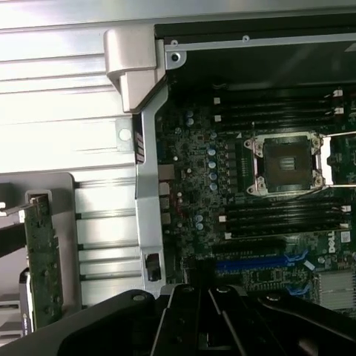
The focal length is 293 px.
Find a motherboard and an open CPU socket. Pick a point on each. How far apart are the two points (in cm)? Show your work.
Motherboard: pixel (242, 223), depth: about 34.8 cm
Open CPU socket: pixel (288, 162), depth: about 35.0 cm
Gap across the image: about 9.2 cm
Depth gap = 35.0 - 34.8 = 0.2 cm
Straight-line distance = sqrt(gap across the image^2 + depth gap^2) = sqrt(9.2^2 + 0.2^2) = 9.2 cm
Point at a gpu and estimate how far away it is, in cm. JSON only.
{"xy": [41, 260], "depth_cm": 30.5}
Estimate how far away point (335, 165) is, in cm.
35.3
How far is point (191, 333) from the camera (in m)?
0.08
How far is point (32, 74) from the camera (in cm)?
36.0
